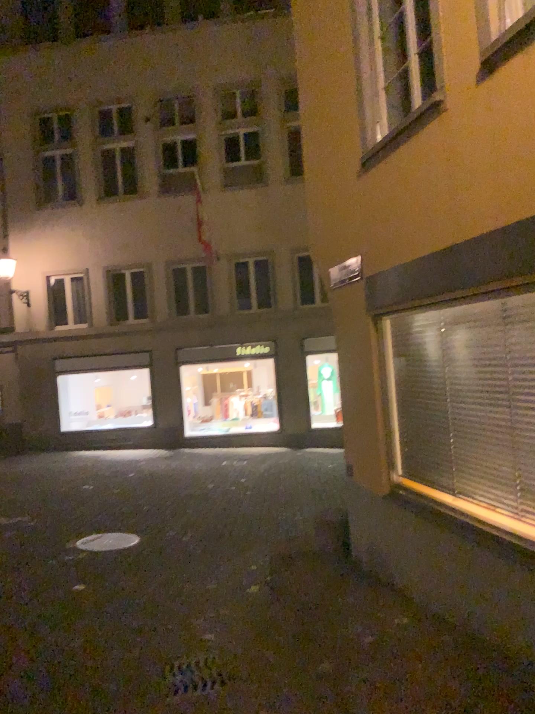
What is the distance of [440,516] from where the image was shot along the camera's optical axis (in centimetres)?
416

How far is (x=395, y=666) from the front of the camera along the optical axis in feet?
11.5

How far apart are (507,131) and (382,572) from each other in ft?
11.1

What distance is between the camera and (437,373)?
13.9 feet

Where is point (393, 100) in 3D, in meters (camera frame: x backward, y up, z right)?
(-4.48, 1.88, 0.96)

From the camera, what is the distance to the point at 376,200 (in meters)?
4.55

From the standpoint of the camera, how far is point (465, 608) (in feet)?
12.1

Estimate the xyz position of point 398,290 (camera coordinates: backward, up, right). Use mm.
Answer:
(-4359, 435, 973)

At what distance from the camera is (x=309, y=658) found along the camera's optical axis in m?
3.70

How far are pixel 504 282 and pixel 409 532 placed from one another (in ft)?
6.79

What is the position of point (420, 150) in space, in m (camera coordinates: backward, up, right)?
(-3.90, 1.31, 1.02)

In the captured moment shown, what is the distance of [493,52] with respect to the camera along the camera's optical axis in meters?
3.10

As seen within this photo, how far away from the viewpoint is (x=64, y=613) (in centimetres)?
469

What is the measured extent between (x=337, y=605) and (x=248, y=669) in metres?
1.06

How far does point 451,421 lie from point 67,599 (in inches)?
137

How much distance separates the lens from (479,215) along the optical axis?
3338mm

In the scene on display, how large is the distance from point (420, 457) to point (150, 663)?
7.95 ft
